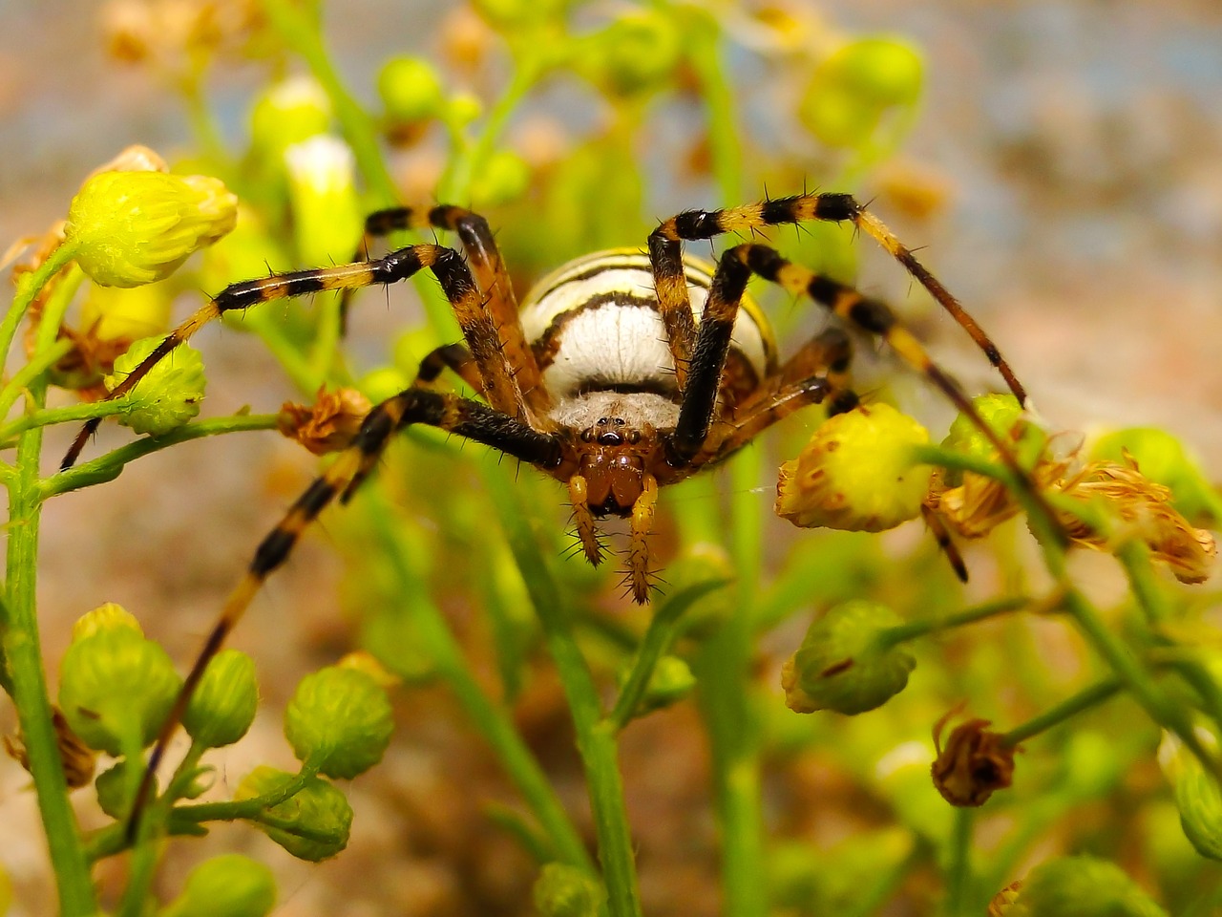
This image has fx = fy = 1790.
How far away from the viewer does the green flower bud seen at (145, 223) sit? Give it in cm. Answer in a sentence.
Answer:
In camera coordinates, the green flower bud seen at (145, 223) has a depth of 6.0 cm.
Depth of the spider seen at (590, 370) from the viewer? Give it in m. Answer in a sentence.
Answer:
The spider seen at (590, 370) has a depth from the camera of 0.076 m.
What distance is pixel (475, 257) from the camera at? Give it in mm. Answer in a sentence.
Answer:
Pixel (475, 257) lies at roughly 76 mm from the camera.
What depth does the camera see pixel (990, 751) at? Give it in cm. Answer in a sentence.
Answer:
In camera coordinates, pixel (990, 751) has a depth of 5.7 cm.
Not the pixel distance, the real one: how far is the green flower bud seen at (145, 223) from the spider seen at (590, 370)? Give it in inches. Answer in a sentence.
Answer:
The real-world distance between the green flower bud seen at (145, 223) and the spider seen at (590, 370) is approximately 0.9 in.
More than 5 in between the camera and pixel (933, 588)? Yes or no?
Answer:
no
